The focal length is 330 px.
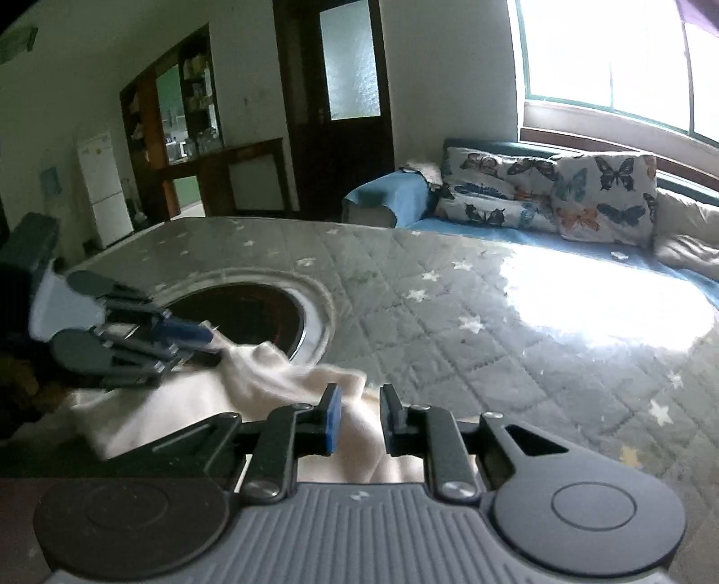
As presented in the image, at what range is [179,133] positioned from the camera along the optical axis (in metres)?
3.776

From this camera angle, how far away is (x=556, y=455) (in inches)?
2.39

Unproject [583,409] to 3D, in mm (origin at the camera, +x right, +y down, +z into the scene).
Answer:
(170, 75, 205)

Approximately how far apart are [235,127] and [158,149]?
200.9 centimetres

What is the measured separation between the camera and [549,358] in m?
0.257

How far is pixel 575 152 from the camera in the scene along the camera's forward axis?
1.277 metres

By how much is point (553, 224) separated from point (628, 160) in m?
0.574

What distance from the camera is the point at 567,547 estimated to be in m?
0.034

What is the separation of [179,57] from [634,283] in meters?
3.918

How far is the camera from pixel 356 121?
215.9cm

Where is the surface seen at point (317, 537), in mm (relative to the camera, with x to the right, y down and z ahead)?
(-7, 36, 44)

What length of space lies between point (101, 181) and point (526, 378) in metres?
4.551

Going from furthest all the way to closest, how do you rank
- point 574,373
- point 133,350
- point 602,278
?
point 602,278 > point 574,373 > point 133,350

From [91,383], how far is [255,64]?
2860mm

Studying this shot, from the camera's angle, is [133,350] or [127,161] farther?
[127,161]

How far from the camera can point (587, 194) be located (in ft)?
4.113

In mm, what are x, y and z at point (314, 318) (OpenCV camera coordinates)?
(-47, 8, 352)

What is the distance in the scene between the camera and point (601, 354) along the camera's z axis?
249 mm

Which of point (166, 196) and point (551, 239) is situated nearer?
point (551, 239)

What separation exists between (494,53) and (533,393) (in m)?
1.963

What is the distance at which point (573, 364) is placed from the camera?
9.65 inches

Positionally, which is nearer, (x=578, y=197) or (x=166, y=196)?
(x=578, y=197)

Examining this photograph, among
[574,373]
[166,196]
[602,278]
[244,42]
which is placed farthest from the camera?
[166,196]
